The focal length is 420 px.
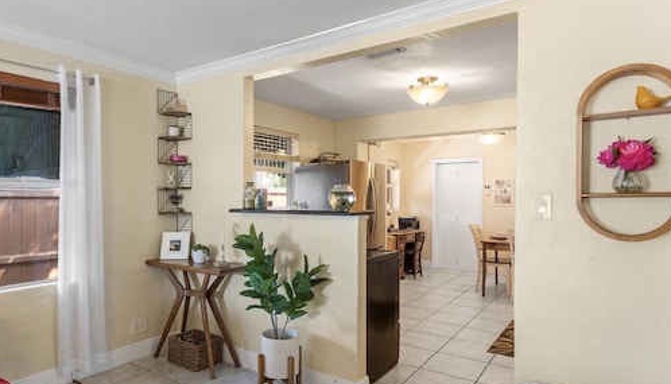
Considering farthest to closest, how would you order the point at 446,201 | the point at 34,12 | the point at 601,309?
the point at 446,201
the point at 34,12
the point at 601,309

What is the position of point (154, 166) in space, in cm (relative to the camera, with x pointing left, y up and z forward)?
(164, 23, 369)

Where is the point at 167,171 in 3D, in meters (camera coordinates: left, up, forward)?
(1.57, 0.19, 3.81)

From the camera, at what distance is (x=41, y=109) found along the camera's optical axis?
303 centimetres

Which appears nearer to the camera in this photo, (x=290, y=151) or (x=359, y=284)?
(x=359, y=284)

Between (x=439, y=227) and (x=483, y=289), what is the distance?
7.57 feet

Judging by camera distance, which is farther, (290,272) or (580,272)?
(290,272)

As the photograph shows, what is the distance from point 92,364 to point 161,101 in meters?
2.25

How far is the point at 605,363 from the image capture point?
81.2 inches

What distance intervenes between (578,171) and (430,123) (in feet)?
11.5

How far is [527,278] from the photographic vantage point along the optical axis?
226 centimetres

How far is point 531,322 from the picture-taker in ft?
7.34

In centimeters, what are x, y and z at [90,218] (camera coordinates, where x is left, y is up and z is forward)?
(189, -21, 315)

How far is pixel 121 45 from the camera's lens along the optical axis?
3076mm

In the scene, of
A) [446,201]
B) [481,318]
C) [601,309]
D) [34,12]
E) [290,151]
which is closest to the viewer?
[601,309]

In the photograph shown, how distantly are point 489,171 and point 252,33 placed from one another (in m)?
5.65

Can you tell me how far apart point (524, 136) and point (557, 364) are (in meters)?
1.18

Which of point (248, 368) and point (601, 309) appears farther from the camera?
point (248, 368)

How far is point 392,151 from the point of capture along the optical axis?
804 centimetres

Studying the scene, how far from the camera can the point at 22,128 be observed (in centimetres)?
296

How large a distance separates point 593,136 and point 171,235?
127 inches

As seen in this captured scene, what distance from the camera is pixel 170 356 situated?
3423 millimetres

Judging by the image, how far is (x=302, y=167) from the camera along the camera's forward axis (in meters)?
5.52
